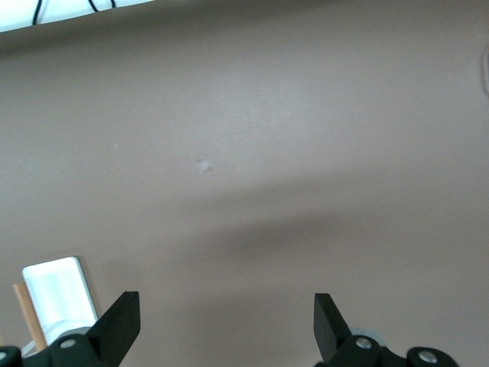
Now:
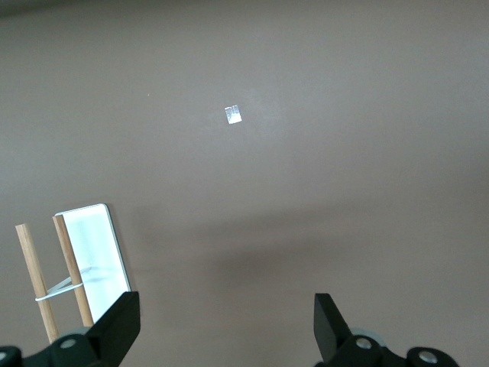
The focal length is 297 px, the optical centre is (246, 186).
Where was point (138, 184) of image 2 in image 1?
[109, 236]
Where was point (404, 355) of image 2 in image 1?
on the gripper
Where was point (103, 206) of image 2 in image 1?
[73, 259]
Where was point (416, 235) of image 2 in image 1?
[397, 285]
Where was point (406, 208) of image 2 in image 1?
[386, 258]
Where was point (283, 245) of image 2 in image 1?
[259, 297]
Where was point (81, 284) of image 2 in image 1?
hidden
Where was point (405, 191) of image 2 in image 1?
[385, 241]
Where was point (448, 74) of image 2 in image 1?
[429, 120]
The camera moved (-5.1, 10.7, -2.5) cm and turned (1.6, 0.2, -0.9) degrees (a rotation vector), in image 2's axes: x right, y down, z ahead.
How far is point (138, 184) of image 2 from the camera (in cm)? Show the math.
Match in image 1: (109, 236)
Lens distortion: small
Corrected for the turn = (109, 236) rotated by (-1.6, -0.2, 0.9) degrees = (106, 242)
Disparity in y = 242 − 184 = 58 px
Pixels from centre = 242 − 186 = 56 px
Depth = (focal length × move down − pixels from centre × move ahead) ÷ disparity = (297 × 10.7 − 56 × (-2.5)) ÷ 58 = (3177.9 − (-140)) ÷ 58 = 3317.9 ÷ 58 = 57.2 cm
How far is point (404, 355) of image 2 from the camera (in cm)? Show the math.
Match in image 1: it moves with the camera, so can't triangulate
Depth by eye ≈ 57.9 cm
